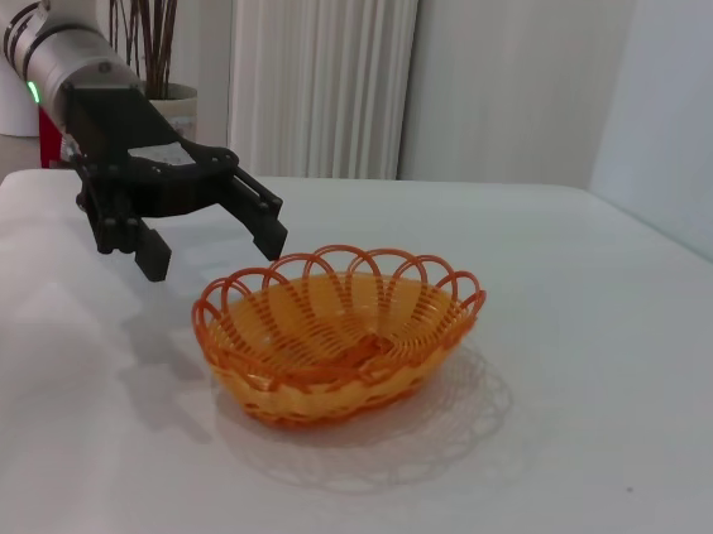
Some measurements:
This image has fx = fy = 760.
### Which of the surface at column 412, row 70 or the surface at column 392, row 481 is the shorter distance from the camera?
the surface at column 392, row 481

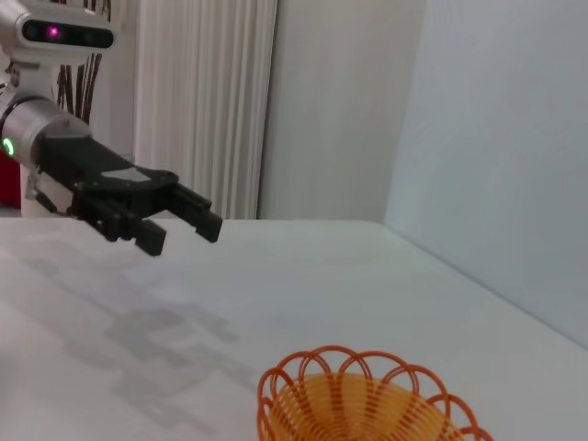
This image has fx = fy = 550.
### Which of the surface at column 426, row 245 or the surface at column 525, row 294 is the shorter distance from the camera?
the surface at column 525, row 294

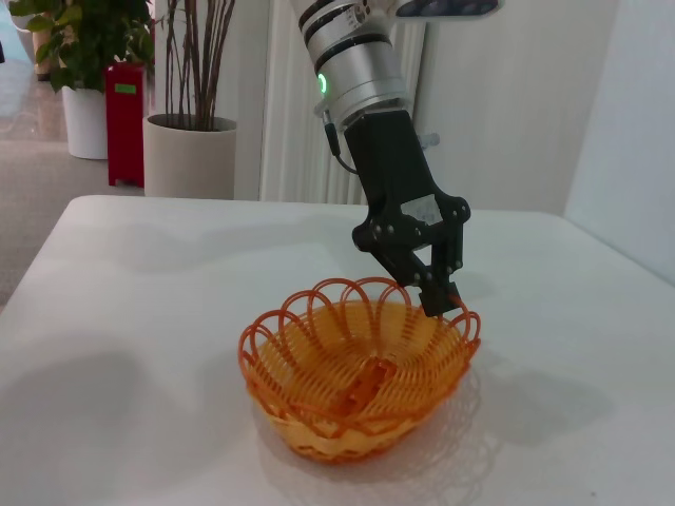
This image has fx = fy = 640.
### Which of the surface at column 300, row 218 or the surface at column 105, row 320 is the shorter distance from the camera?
the surface at column 105, row 320

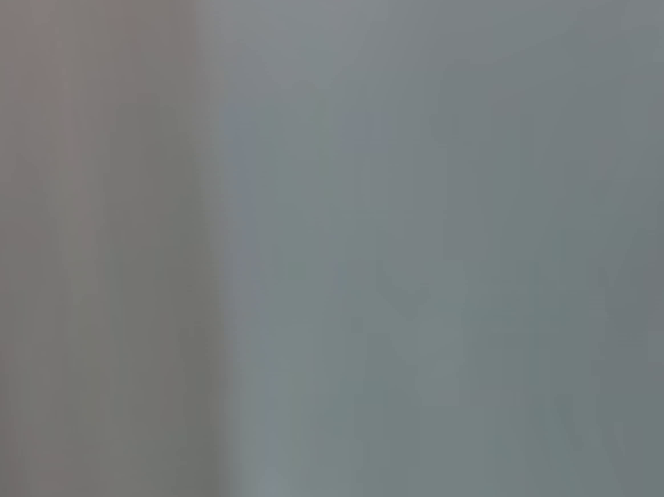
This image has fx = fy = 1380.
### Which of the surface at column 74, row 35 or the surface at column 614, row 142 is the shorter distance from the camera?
the surface at column 614, row 142

